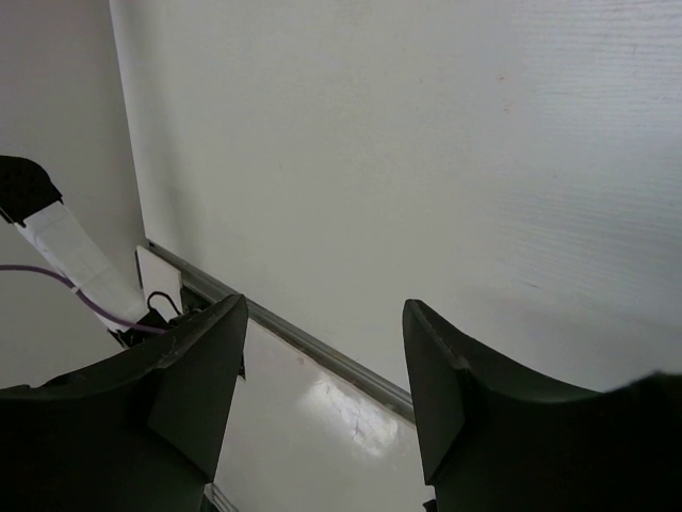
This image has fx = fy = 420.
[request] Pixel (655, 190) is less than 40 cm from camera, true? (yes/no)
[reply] yes
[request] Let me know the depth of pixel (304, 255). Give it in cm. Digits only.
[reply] 49
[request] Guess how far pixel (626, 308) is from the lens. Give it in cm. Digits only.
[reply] 27
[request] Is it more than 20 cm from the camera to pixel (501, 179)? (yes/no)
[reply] yes
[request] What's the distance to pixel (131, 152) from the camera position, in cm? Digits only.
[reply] 81
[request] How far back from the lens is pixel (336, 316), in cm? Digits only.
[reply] 48
